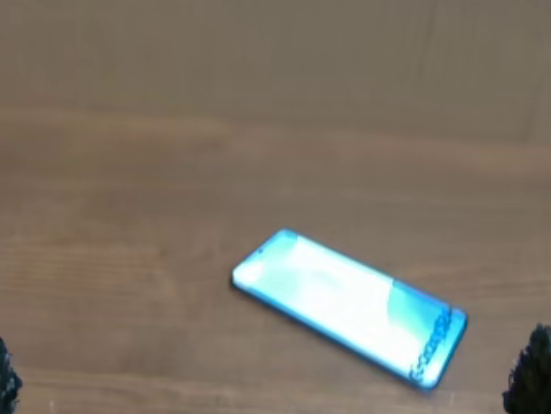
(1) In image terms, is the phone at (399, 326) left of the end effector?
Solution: No.
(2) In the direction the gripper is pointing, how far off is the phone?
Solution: Roughly 20.6 cm.
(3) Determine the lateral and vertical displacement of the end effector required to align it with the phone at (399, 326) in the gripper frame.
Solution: 8.6 cm right, 17.5 cm down.
